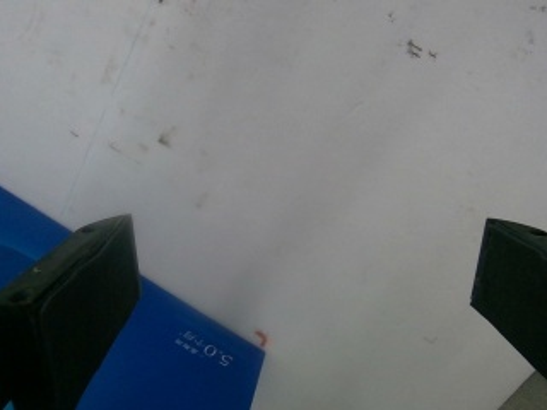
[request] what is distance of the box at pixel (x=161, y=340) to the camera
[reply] 19.5 cm
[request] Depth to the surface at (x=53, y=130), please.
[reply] 22.4 cm
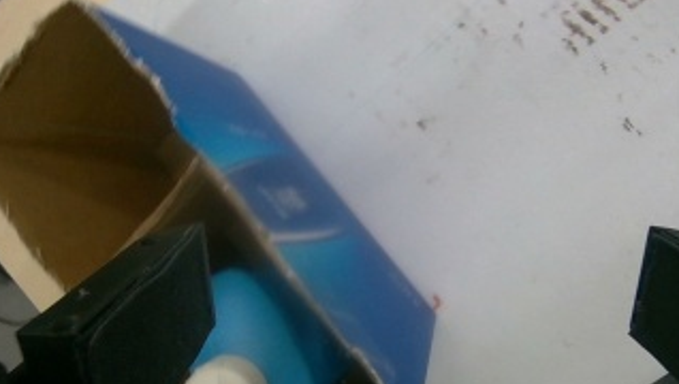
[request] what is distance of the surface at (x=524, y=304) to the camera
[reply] 33.5 cm
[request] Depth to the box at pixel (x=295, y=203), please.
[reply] 26.4 cm
